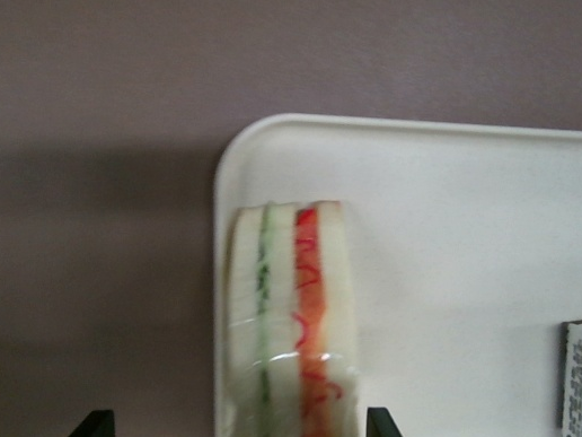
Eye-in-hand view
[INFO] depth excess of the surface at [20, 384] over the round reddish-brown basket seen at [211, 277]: No round reddish-brown basket in view.
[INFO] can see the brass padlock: No.
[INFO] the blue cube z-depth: Blue cube not visible.
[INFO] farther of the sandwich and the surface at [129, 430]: The surface at [129, 430].
